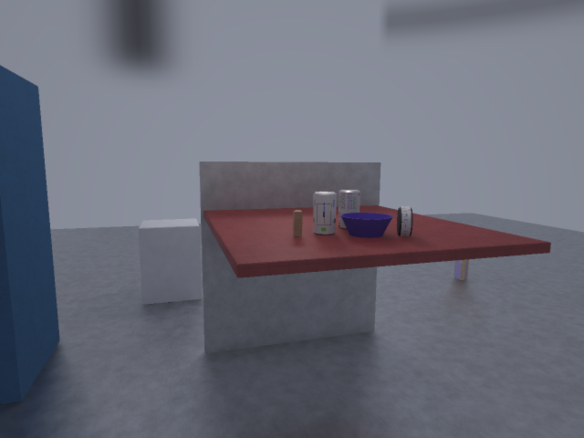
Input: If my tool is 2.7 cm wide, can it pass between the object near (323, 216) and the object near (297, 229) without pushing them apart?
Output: Yes
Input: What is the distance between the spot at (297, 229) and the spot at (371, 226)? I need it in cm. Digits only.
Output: 20.7
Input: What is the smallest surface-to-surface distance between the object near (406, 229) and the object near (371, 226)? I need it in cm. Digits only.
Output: 1.5
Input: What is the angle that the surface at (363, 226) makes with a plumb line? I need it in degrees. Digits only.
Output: 26
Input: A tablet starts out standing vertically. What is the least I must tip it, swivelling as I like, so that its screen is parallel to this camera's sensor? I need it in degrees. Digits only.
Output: 8
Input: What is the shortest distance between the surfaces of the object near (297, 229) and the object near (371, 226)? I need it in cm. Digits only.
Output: 11.6
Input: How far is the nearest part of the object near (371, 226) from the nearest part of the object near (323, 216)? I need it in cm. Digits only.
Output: 1.4
